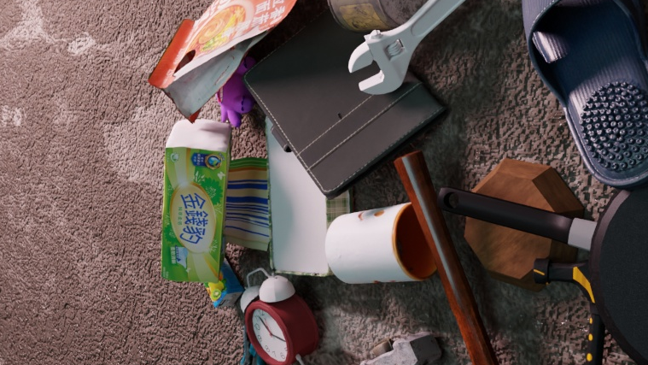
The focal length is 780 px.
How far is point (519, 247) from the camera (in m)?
0.76
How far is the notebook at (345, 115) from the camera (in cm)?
88.7
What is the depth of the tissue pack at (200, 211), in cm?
102.1
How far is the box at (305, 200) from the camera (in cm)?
96.1
